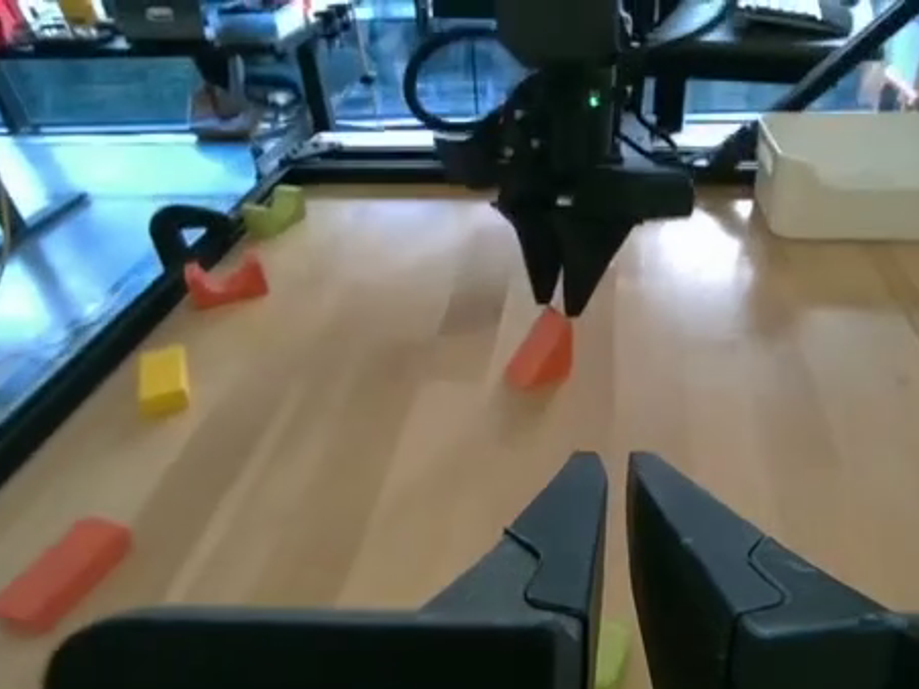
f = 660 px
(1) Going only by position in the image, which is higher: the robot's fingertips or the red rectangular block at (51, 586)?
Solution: the robot's fingertips
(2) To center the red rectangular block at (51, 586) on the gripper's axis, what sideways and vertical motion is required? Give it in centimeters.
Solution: 27.0 left; 16.3 down
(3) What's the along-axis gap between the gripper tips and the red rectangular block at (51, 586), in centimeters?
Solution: 18.2
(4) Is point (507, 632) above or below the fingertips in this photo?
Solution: below
